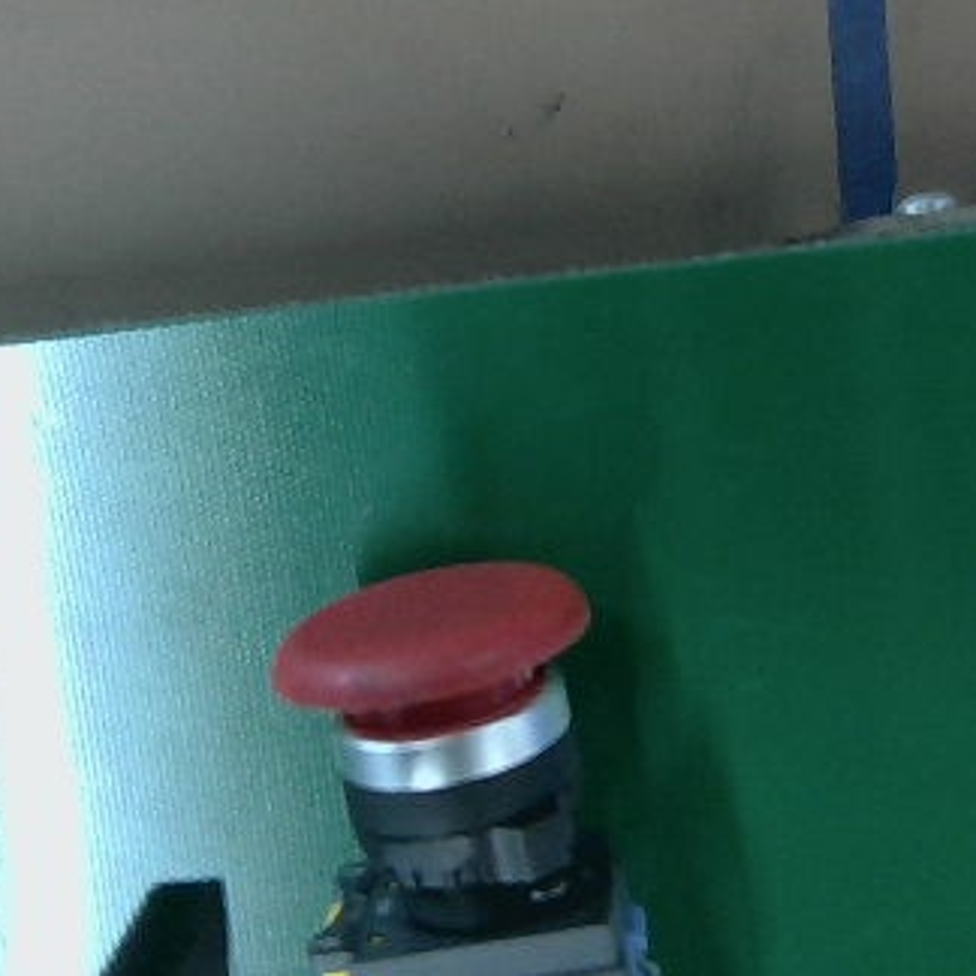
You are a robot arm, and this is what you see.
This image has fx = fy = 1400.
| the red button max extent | 40 millimeters. |
